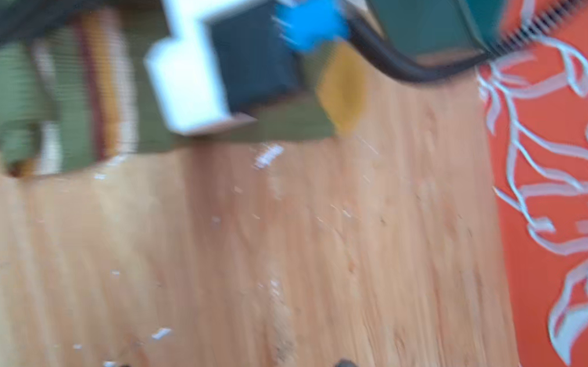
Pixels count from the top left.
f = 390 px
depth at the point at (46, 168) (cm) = 18.5
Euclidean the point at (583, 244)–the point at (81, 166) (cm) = 62.6
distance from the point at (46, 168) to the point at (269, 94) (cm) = 13.9
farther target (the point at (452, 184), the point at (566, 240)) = point at (566, 240)
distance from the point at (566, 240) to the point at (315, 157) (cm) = 44.0
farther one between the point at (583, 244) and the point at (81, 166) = point at (583, 244)
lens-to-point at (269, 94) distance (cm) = 11.8
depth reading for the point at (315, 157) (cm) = 33.4
